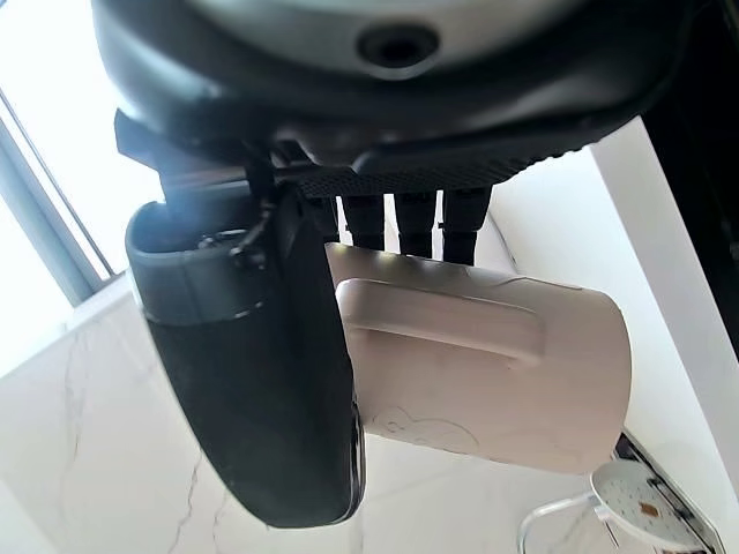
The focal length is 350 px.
Could you estimate how far the spot at (574, 233) is from the camera?
About 41.6 cm.
Which is farther out, the spot at (476, 418) or the spot at (296, 379)?
The spot at (476, 418).
Let me know the depth of the spot at (314, 522).
About 7.3 cm.
Please determine how far apart the spot at (296, 379) and the spot at (574, 233) are.
About 44.6 cm.
how far away is the spot at (277, 338) from the camera in this shot
About 5.7 cm.
Depth reading at the spot at (562, 234)?
About 45.6 cm.
need distance the spot at (476, 418) to the spot at (277, 338)
About 7.9 cm.
